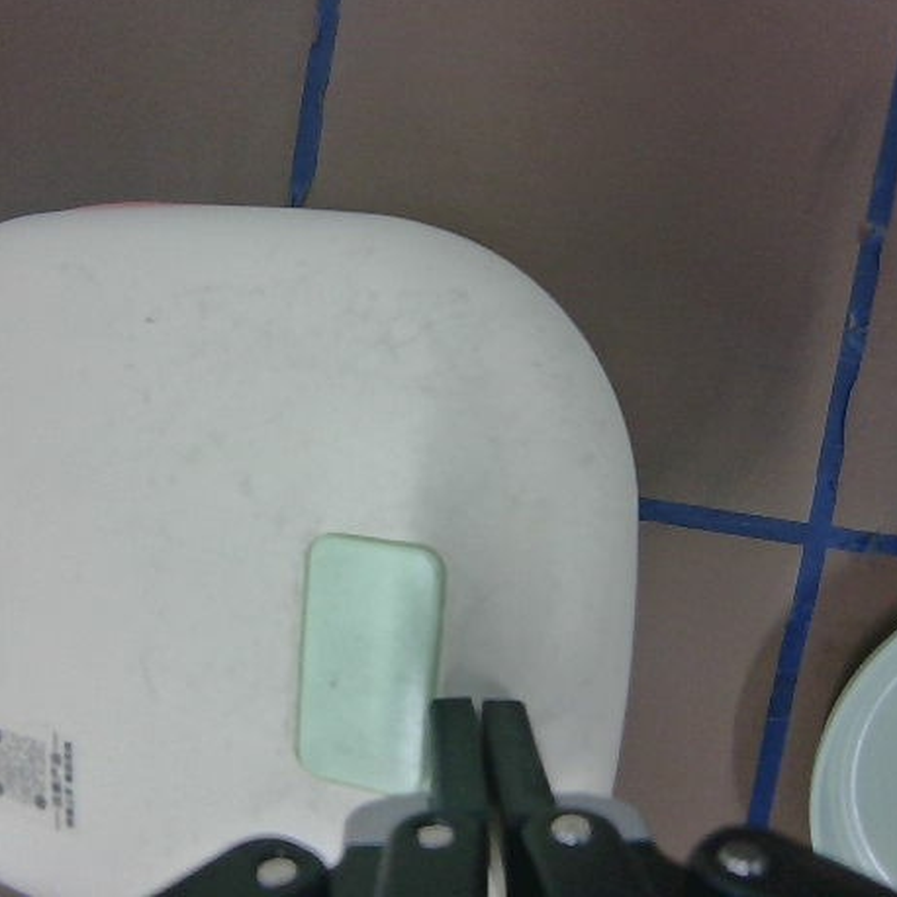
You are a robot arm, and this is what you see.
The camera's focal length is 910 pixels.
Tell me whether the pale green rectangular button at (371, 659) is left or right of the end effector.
left
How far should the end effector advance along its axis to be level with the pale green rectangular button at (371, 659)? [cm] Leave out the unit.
3.6
